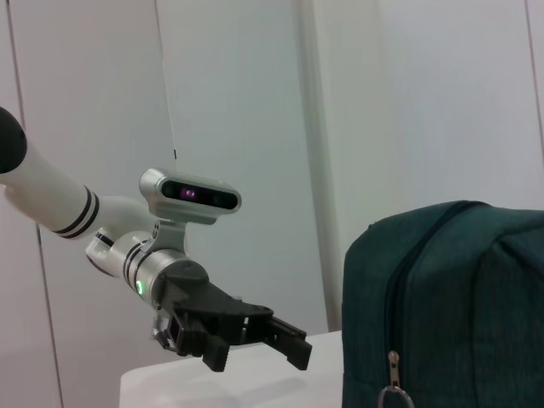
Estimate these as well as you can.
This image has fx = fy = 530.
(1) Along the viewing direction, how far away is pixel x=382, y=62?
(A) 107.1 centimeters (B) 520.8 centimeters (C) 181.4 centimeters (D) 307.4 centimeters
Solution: A
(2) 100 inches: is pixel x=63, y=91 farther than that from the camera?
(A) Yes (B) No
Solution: B
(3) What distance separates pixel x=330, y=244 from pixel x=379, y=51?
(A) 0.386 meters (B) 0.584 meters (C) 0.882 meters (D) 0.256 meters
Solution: B
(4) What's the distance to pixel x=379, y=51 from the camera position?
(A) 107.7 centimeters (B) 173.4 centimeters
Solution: A
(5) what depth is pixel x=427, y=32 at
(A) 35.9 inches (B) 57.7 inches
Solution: A
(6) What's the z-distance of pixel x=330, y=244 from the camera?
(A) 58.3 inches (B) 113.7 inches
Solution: A
